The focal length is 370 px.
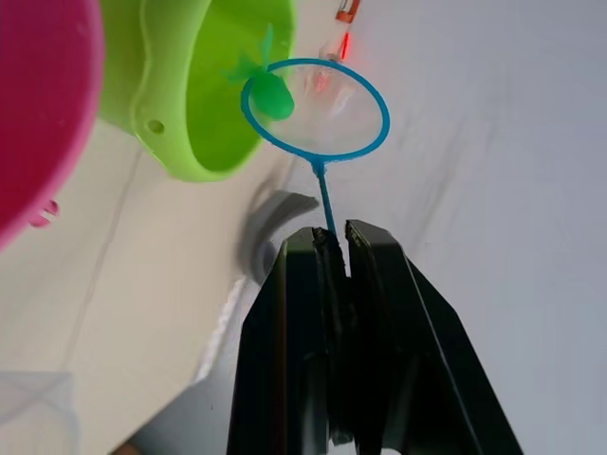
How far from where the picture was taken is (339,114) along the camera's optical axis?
197 millimetres

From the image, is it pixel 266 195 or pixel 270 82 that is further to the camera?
pixel 266 195

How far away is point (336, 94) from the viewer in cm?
20.2

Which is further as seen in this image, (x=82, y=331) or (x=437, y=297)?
(x=82, y=331)

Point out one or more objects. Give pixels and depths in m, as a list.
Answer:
- little green fish [271, 94]: 0.185 m

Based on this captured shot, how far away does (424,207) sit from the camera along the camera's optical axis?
0.68m

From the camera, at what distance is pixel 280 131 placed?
0.18m

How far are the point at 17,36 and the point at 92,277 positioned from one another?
0.24m

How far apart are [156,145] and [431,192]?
57.2cm

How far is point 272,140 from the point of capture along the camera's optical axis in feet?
0.59

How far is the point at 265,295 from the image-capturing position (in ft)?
0.23

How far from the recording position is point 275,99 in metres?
0.18

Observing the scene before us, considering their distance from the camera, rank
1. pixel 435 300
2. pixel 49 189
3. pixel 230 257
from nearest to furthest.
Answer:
1. pixel 435 300
2. pixel 49 189
3. pixel 230 257

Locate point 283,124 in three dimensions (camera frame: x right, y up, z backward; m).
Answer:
(-0.010, 0.050, -0.185)

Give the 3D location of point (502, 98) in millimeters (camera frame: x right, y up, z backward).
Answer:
(345, 218, -636)

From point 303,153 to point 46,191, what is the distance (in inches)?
4.21

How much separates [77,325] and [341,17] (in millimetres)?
569

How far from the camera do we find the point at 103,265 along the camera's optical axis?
12.94 inches
